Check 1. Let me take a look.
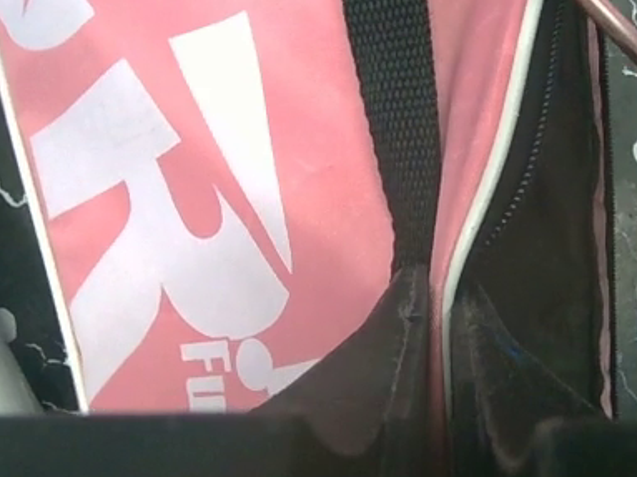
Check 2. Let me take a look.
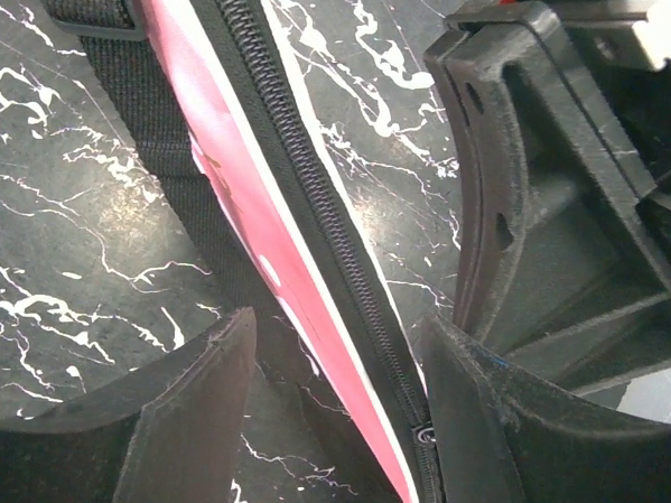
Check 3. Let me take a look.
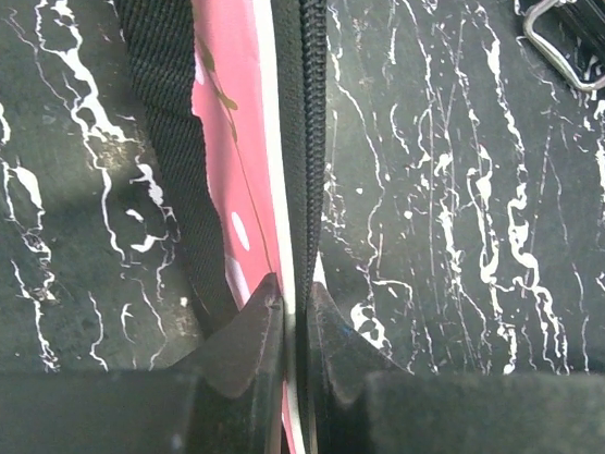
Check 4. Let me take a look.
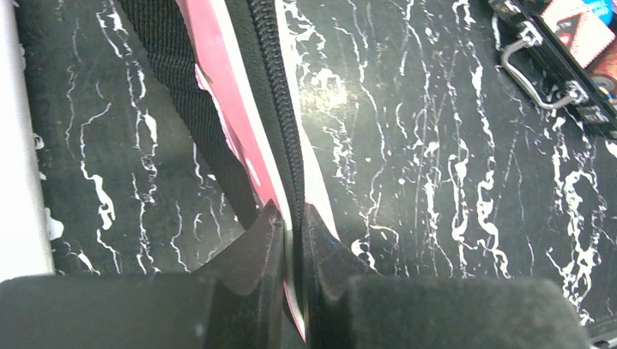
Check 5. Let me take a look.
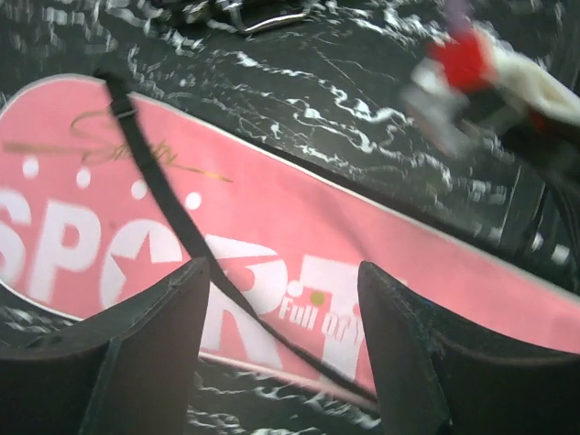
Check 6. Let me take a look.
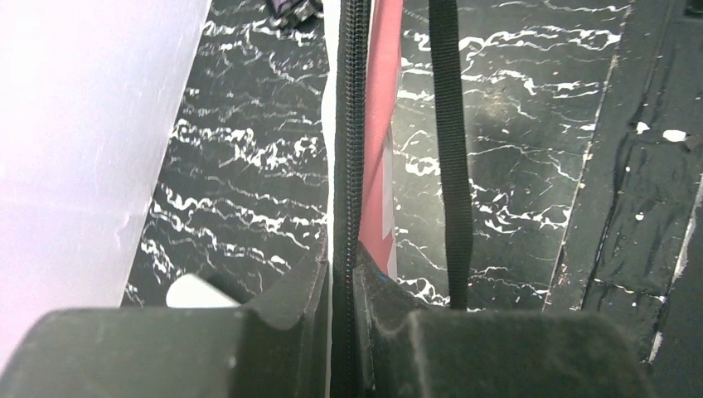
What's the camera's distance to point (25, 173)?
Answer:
approximately 21.5 in
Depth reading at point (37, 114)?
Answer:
approximately 21.3 in
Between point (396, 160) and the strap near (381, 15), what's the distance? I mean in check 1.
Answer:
approximately 1.3 in
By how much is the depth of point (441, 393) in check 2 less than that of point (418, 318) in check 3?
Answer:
11.2 in
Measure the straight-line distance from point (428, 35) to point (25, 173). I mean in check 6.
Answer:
approximately 25.2 in
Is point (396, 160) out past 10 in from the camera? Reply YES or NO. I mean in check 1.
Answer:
NO
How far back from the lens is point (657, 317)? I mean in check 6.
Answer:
approximately 13.9 in
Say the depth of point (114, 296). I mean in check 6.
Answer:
approximately 27.9 in
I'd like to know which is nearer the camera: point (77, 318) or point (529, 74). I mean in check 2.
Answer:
point (529, 74)
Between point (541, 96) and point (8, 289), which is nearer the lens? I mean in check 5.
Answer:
point (541, 96)
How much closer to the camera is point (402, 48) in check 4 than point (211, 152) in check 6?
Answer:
9.8 in
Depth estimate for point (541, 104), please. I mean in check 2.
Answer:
approximately 3.8 in
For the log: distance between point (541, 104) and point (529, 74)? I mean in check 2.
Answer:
approximately 0.3 in
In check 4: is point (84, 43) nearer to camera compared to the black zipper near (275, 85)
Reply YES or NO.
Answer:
NO
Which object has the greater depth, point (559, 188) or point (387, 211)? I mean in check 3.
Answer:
point (559, 188)
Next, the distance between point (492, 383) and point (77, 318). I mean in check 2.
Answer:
approximately 11.2 in
